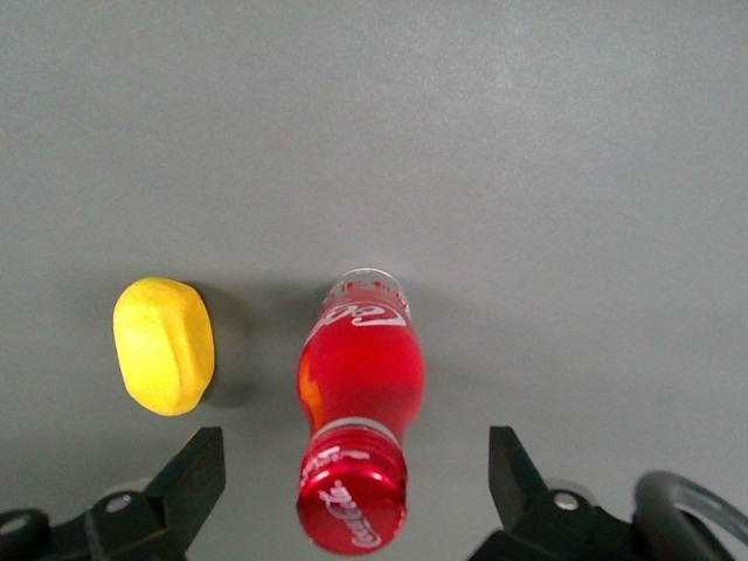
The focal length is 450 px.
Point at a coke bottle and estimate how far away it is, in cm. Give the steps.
Pixel: (362, 374)
Opposite edges: (304, 411), (416, 411)
Size in the image = 416 - 304 = 112 px
Actual size ≈ 3.6 cm
Depth = focal length * actual size / size in the image = 450 * 3.6 / 112 = 14.5 cm
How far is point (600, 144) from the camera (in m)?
0.265
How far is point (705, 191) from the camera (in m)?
0.272
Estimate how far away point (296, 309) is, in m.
0.280
